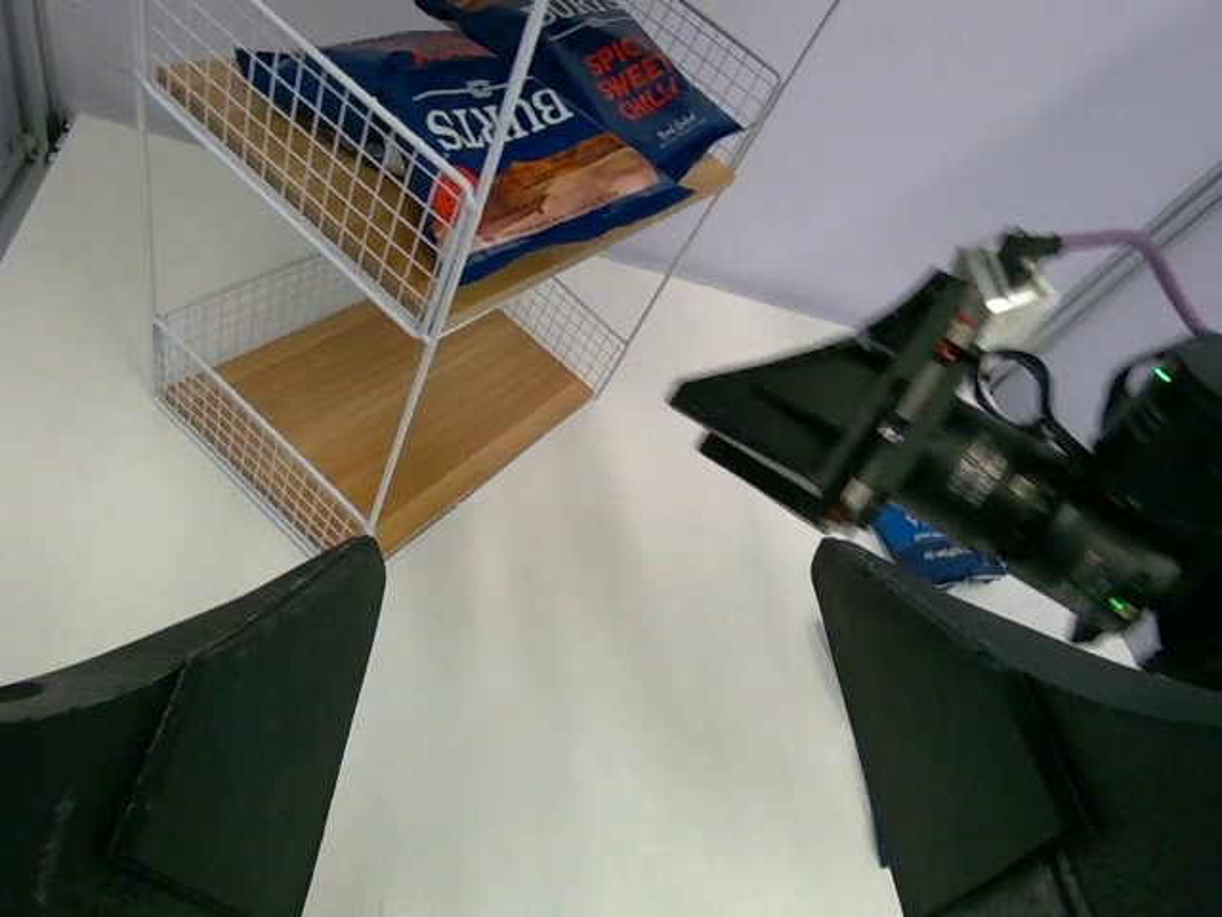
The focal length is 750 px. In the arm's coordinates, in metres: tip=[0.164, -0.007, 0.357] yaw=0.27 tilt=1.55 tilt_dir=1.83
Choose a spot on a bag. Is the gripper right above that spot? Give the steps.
Bag: at (596, 56)
Spot straight below the gripper: (350, 874)
Offset right in the image ≈ 0.012 m
Offset up in the image ≈ 0.384 m
Image right, in the arm's axes = (cos(yaw), sin(yaw)) = (cos(0.27), sin(0.27)) = (0.964, 0.267)
Image up, in the arm's axes = (-sin(yaw), cos(yaw)) = (-0.267, 0.964)
Move = offset right · image right + offset up · image up = 0.012 · (0.964, 0.267) + 0.384 · (-0.267, 0.964) = (-0.091, 0.373) m
New position = tip + move = (0.164, -0.007) + (-0.091, 0.373) = (0.073, 0.366) m
Length of the move = √((-0.091)² + 0.373²) = 0.384 m
Lined up (within 0.02 m)? 0.384 ≥ 0.02, so no
